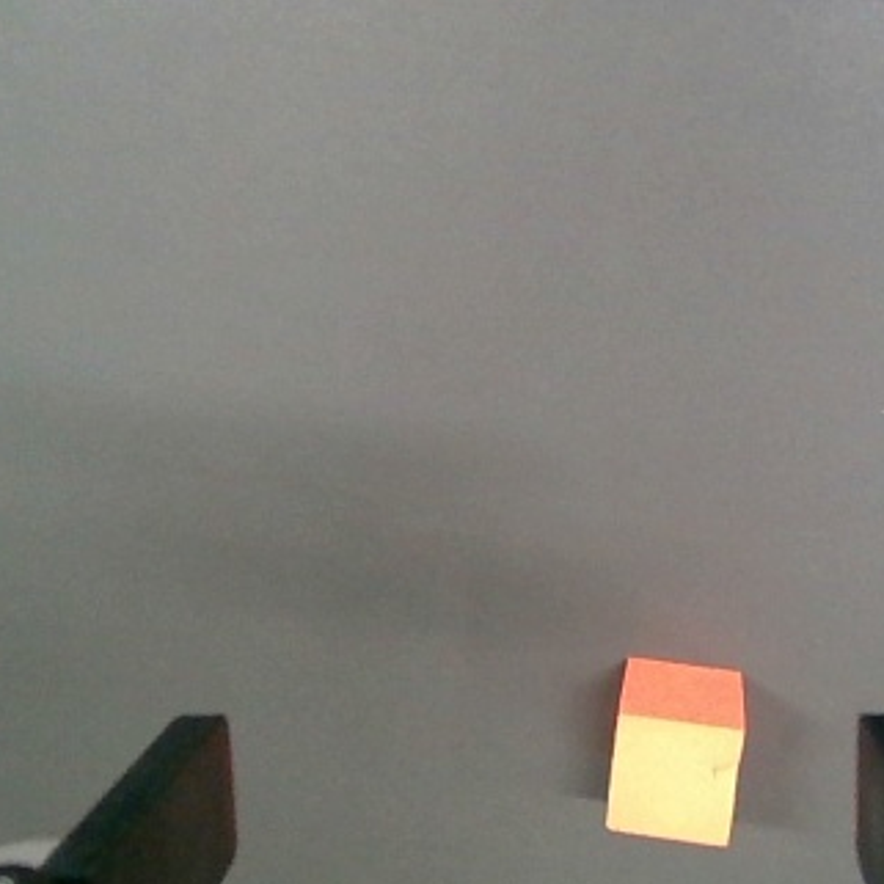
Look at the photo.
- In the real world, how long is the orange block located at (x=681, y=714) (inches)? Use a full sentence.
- Tip to tip, the orange block located at (x=681, y=714) measures about 3.3 inches.
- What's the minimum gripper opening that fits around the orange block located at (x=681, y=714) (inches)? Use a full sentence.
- The width across the orange block located at (x=681, y=714) works out to 2.4 inches.
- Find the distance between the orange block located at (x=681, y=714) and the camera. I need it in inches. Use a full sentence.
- The depth of the orange block located at (x=681, y=714) is 20.1 inches.
